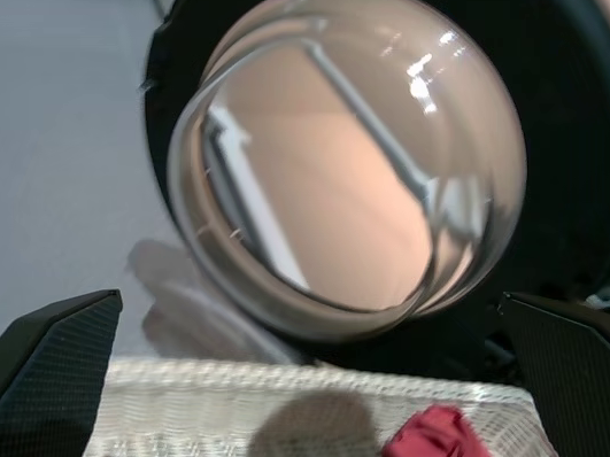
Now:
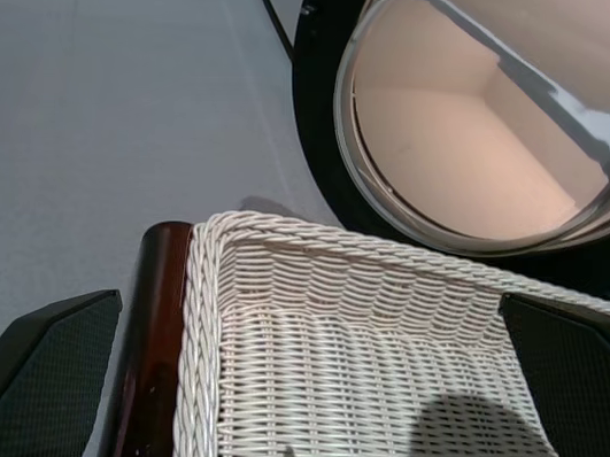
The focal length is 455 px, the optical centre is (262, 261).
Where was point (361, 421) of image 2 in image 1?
out of view
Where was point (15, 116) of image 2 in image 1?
out of view
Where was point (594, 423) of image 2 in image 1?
on the gripper
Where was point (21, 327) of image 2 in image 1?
on the gripper
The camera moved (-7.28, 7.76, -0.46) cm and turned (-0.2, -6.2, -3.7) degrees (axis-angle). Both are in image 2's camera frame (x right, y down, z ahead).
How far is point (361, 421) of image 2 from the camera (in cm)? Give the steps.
Match in image 1: out of view, so can't triangulate
Depth by eye ≈ 28.9 cm
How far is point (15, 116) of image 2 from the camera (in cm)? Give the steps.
Match in image 1: out of view, so can't triangulate
Depth by eye ≈ 83.5 cm
